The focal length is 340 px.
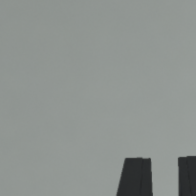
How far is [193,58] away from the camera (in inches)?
8.04

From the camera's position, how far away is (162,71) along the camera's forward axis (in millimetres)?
207

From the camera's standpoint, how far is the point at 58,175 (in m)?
0.242

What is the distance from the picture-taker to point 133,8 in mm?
183

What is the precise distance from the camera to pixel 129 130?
0.229 metres
